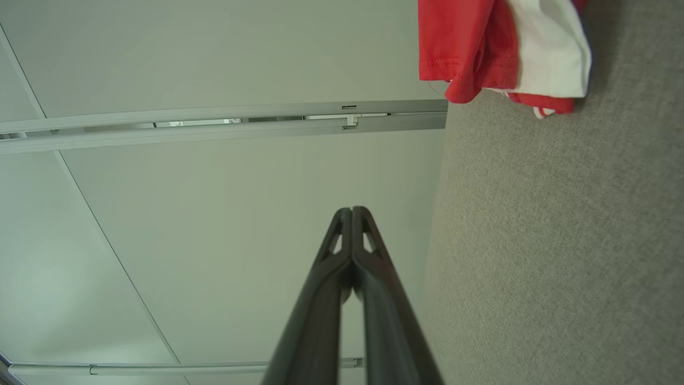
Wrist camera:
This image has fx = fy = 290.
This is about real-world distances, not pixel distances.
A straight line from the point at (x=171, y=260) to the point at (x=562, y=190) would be 83.7 cm long.
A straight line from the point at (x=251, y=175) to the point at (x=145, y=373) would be 94.8 cm long.
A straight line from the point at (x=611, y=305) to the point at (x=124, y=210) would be 82.3 cm long.
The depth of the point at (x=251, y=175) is 62.8 cm.
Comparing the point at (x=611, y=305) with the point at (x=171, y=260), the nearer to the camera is the point at (x=611, y=305).
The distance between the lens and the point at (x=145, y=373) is 102.0 cm.
